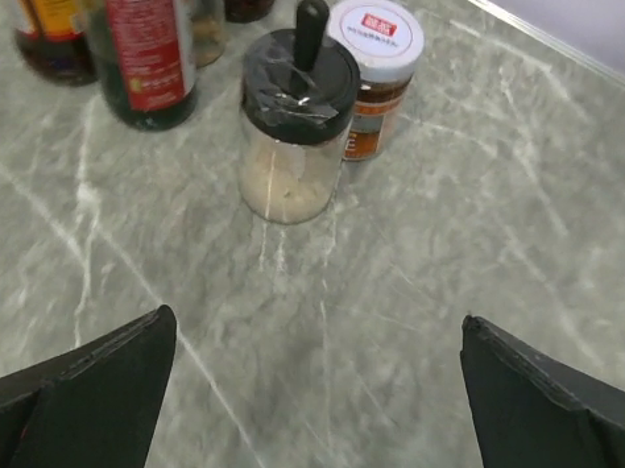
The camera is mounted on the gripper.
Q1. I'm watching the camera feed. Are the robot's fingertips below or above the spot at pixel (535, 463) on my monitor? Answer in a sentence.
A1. The robot's fingertips appear above the spot at pixel (535, 463) in the picture.

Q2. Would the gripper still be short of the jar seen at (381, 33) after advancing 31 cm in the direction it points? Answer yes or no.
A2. No.

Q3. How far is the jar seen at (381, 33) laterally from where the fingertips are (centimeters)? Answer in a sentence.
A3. Taken left-right from the claw, the jar seen at (381, 33) is located 3.0 cm right.

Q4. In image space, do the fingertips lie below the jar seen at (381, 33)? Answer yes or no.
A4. Yes.

